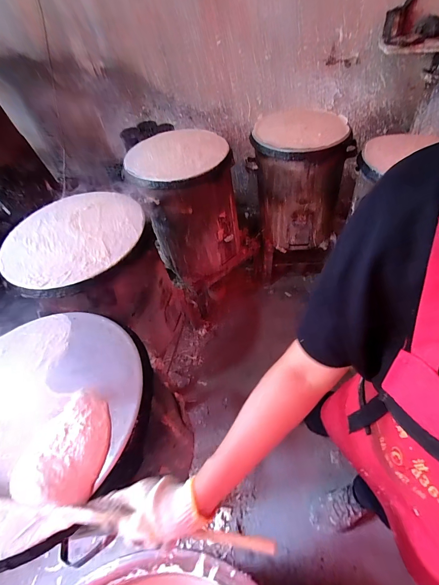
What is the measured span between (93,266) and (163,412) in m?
0.385

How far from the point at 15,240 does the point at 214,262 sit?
28.10 inches

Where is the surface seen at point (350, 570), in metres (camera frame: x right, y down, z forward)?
(0.424, 0.873, 0.983)

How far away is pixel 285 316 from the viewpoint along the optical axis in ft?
5.297

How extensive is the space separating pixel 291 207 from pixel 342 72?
903mm

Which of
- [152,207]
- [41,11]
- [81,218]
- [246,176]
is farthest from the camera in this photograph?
[246,176]

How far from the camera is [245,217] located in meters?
2.147

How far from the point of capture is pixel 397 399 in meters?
0.276

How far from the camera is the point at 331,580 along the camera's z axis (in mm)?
986

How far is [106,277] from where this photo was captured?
0.807 meters

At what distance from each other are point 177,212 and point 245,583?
3.169ft

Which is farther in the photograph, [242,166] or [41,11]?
[242,166]

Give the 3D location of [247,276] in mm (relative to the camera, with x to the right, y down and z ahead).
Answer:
(179, -116, 1786)

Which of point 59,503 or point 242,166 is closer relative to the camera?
point 59,503

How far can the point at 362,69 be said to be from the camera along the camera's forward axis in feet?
4.505

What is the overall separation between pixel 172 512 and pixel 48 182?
229.1cm

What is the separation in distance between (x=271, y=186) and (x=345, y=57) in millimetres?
909

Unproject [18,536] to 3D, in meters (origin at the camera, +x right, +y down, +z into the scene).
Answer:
(-0.269, 0.326, 0.461)

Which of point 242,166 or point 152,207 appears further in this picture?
point 242,166

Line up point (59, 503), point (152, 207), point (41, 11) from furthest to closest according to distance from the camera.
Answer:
point (41, 11) → point (152, 207) → point (59, 503)

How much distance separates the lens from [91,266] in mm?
754

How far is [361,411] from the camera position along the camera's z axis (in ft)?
1.682

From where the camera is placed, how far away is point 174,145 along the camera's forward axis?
3.577 feet
